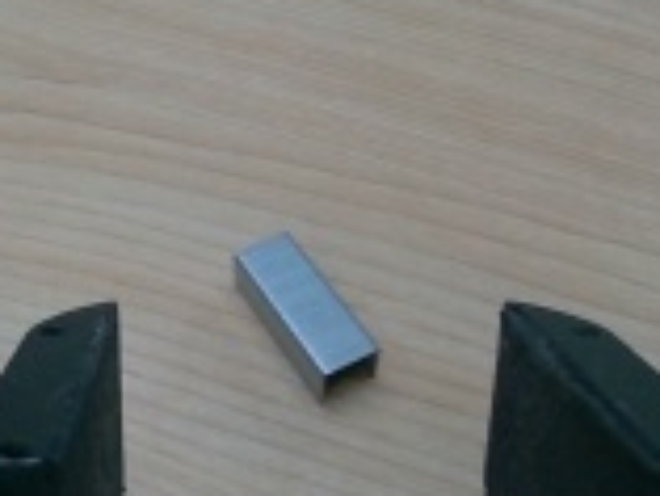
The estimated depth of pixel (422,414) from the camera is 174 millimeters.
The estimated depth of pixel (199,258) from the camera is 197 millimeters.
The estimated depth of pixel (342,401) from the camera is 175 millimeters.
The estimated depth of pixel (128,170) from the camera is 214 millimeters.
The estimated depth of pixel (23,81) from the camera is 234 millimeters.
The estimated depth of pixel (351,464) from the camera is 166 millimeters.
